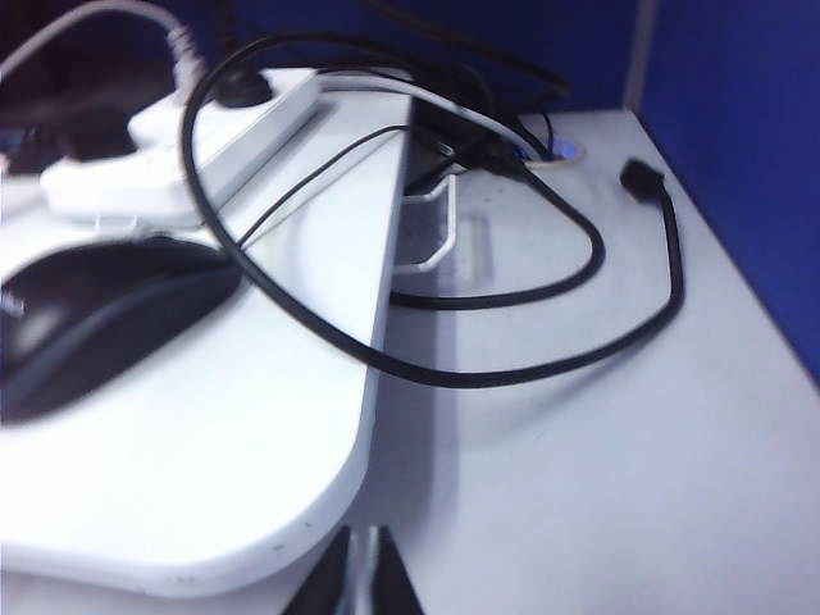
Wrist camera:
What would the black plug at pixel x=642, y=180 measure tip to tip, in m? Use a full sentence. Tip to tip, the black plug at pixel x=642, y=180 measures about 0.034 m.
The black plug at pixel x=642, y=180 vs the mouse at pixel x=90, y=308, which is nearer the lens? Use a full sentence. Out of the black plug at pixel x=642, y=180 and the mouse at pixel x=90, y=308, closest to the camera is the mouse.
